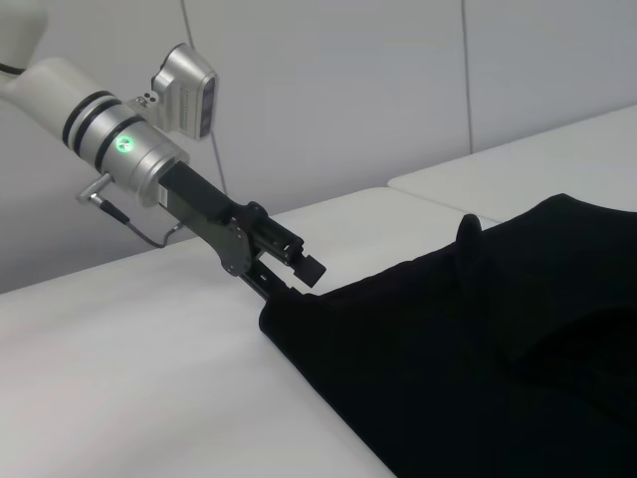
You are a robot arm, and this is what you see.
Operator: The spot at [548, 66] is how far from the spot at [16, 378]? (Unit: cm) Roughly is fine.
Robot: Approx. 89 centimetres
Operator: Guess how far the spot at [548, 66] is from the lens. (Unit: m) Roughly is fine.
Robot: Approx. 1.00 metres
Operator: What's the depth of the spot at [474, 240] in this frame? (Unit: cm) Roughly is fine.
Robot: Approx. 60 centimetres
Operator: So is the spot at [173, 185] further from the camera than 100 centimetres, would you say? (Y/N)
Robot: N
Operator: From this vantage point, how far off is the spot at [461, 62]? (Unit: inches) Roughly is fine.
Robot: Approx. 37 inches
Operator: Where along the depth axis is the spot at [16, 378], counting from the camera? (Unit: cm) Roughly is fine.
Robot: Approx. 50 centimetres
